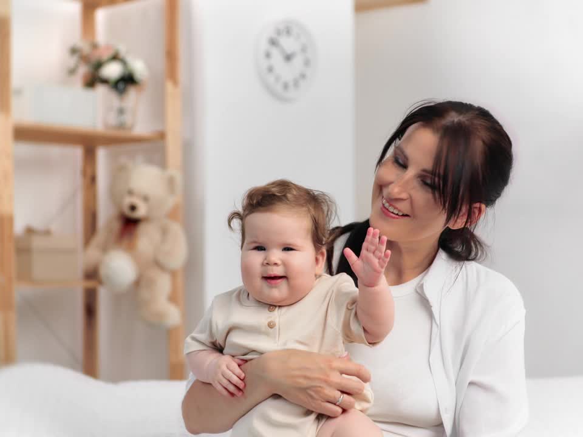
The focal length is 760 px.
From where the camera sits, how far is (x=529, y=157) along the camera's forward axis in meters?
3.66

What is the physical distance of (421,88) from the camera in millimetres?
4042

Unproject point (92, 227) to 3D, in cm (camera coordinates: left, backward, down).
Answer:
(81, -314, 4)

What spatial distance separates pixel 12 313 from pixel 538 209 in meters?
2.41

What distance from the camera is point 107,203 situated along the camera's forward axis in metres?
3.21

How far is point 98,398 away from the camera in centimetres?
160

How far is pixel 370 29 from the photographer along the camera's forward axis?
13.8ft

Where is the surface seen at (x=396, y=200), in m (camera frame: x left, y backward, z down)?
(-0.16, -1.13, -0.03)

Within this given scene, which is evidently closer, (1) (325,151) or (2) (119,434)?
(2) (119,434)

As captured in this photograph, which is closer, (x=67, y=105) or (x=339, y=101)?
(x=67, y=105)

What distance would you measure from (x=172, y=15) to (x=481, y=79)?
1.67 metres

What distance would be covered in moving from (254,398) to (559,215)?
2.89m

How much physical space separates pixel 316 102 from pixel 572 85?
1245 mm

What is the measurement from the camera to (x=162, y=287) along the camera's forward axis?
9.30ft

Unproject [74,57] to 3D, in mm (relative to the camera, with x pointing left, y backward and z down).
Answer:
(857, -3029, -637)

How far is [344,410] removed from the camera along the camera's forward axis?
3.41ft

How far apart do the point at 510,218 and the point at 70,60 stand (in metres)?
2.15

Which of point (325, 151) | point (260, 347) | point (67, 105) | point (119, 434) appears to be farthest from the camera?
point (325, 151)

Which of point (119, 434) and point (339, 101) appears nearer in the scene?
point (119, 434)

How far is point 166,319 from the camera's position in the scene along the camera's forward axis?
2.81 metres

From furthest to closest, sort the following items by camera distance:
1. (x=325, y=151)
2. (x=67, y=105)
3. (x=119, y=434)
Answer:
(x=325, y=151) > (x=67, y=105) > (x=119, y=434)

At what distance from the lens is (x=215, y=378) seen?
1.08 m

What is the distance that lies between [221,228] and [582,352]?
185 cm
